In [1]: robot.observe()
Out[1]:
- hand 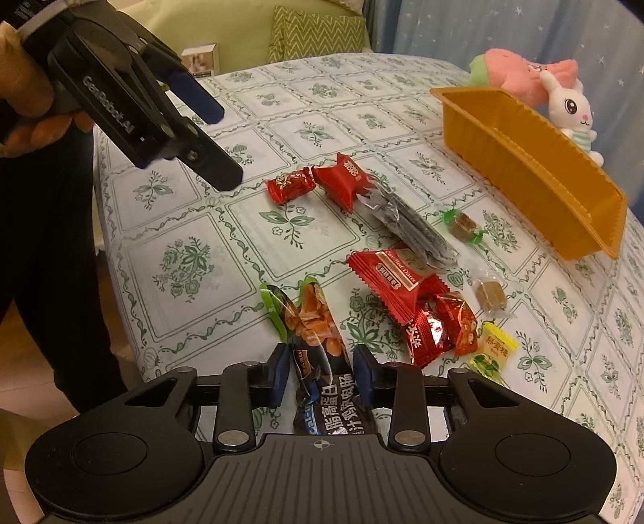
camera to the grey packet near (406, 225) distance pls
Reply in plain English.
The distance between the lens and the grey packet near (406, 225) is 20.4 cm.
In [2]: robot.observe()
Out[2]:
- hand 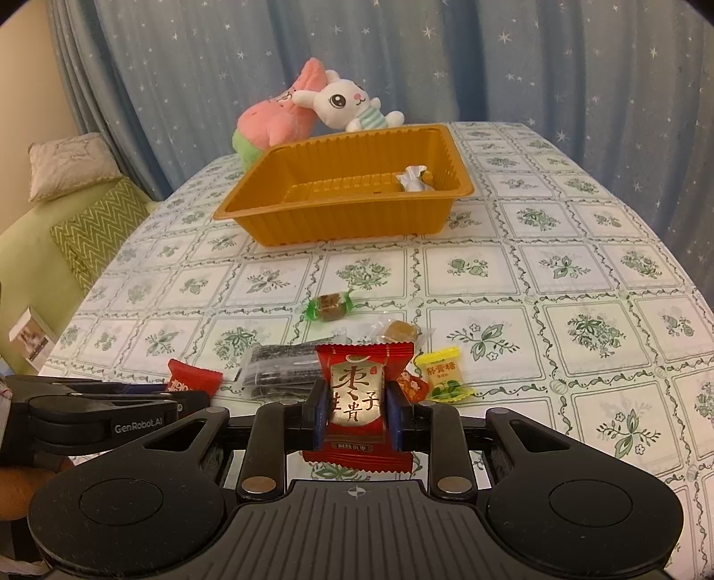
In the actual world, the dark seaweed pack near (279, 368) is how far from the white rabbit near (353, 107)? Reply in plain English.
As the crow flies, the dark seaweed pack near (279, 368) to the white rabbit near (353, 107) is 48.8 cm.
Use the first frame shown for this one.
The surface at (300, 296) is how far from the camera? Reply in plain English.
Relative to the camera, the surface at (300, 296) sits at a depth of 18.4 cm.
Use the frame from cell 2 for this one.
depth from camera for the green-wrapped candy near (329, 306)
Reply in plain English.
The green-wrapped candy near (329, 306) is at a depth of 27.7 cm.
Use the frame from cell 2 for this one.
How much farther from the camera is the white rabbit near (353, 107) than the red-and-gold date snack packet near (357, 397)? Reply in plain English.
The difference in camera distance, the white rabbit near (353, 107) minus the red-and-gold date snack packet near (357, 397), is 38.1 cm.
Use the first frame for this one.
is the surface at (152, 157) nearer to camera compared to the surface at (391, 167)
yes
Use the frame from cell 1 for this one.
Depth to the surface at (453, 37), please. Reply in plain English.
The picture puts the surface at (453, 37) at a depth of 76.2 cm.
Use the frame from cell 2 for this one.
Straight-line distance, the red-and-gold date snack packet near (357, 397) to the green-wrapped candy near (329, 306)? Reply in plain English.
Measured in 3D, the distance from the red-and-gold date snack packet near (357, 397) to the green-wrapped candy near (329, 306) is 15.4 cm.
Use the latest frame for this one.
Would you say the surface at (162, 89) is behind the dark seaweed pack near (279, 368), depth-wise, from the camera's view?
yes
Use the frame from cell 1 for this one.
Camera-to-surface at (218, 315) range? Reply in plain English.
The distance from the camera to the surface at (218, 315) comes out to 18.1 cm.
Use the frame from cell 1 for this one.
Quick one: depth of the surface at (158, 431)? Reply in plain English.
The depth of the surface at (158, 431) is 5.4 cm.
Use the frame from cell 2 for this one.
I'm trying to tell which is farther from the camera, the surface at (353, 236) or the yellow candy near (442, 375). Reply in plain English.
Checking the surface at (353, 236) against the yellow candy near (442, 375), the farther from the camera turns out to be the surface at (353, 236).
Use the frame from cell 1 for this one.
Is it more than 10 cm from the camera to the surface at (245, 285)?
yes
